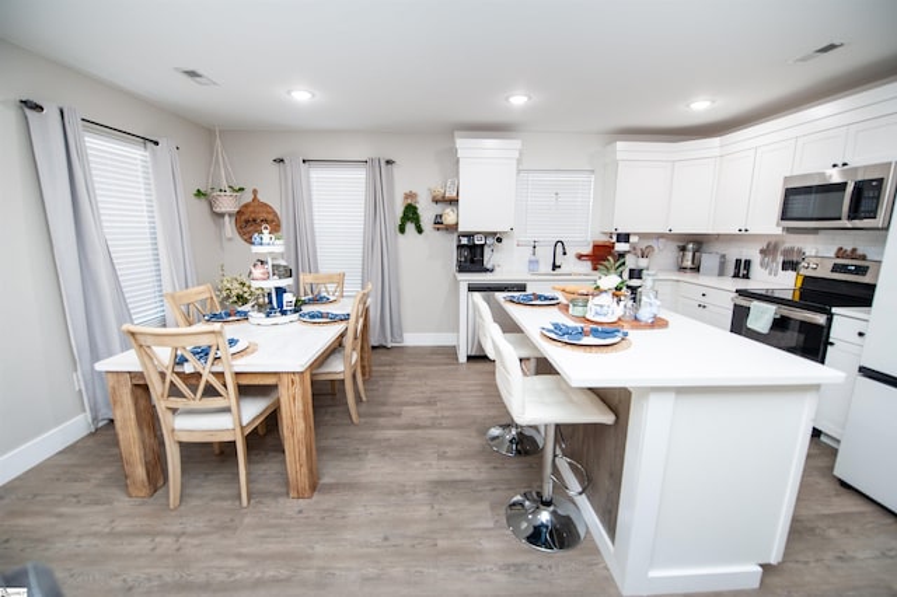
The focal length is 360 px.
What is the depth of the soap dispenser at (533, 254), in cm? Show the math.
Endpoints: (534, 240), (533, 272)
Physical size ≈ 38.1 cm
Size in pixels = √((534 − 533)² + (272 − 240)²) = 32 px
Depth = focal length × physical size / size in pixels = 360 × 38.1 / 32 = 428.6 cm
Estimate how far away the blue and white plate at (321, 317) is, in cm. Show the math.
Endpoints: (298, 316), (349, 316)
Physical size ≈ 35.3 cm
Size in pixels = 349 − 298 = 51 px
Depth = focal length × physical size / size in pixels = 360 × 35.3 / 51 = 249.2 cm
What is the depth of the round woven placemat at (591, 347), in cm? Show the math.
Endpoints: (541, 339), (630, 341)
Physical size ≈ 38.0 cm
Size in pixels = √((630 − 541)² + (341 − 339)²) = 89 px
Depth = focal length × physical size / size in pixels = 360 × 38.0 / 89 = 153.7 cm
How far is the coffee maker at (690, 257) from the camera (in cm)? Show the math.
Endpoints: (690, 241), (690, 271)
Physical size ≈ 34.3 cm
Size in pixels = 271 − 241 = 30 px
Depth = focal length × physical size / size in pixels = 360 × 34.3 / 30 = 411.6 cm
